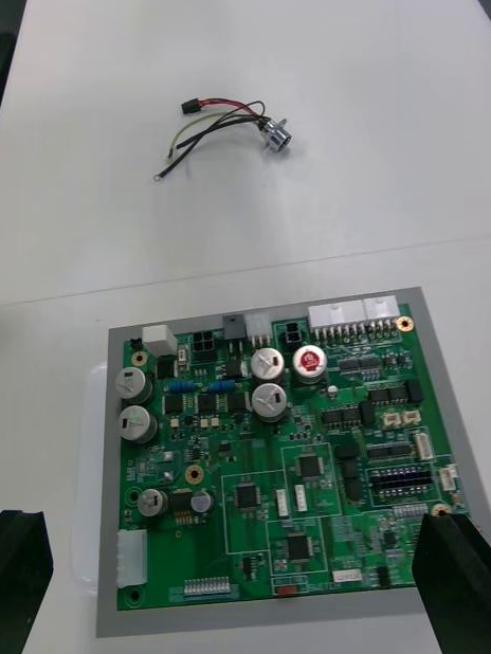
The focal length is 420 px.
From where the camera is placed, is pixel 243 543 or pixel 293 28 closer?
pixel 243 543

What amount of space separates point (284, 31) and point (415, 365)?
1.969 feet

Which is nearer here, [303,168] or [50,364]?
[50,364]

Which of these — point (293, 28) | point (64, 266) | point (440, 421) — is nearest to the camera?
point (440, 421)

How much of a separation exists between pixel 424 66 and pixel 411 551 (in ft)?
1.935

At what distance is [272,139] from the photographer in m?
0.497

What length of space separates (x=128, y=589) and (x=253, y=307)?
26.6 cm

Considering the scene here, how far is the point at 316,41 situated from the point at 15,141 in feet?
1.487

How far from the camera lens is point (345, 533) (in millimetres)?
203

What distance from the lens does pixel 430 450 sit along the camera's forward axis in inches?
8.34

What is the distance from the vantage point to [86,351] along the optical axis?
0.411m

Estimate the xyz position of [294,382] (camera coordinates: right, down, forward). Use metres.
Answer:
(0.028, 0.031, 0.235)

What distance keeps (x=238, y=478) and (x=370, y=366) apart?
0.094 metres

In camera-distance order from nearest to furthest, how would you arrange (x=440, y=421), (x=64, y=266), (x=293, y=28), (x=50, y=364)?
(x=440, y=421) → (x=50, y=364) → (x=64, y=266) → (x=293, y=28)

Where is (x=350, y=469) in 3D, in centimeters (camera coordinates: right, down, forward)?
(5.3, 7.2, 21.2)

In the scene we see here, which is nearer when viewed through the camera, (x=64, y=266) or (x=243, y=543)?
(x=243, y=543)

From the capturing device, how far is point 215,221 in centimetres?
46.8

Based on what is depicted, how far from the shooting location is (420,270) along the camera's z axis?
41.1 cm

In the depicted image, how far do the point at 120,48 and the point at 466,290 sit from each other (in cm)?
62.7

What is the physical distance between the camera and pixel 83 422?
0.380 metres

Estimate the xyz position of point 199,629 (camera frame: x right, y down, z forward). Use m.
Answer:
(-0.022, 0.142, 0.193)

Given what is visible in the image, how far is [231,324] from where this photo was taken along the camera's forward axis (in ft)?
0.787

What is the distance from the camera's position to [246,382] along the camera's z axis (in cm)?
23.8
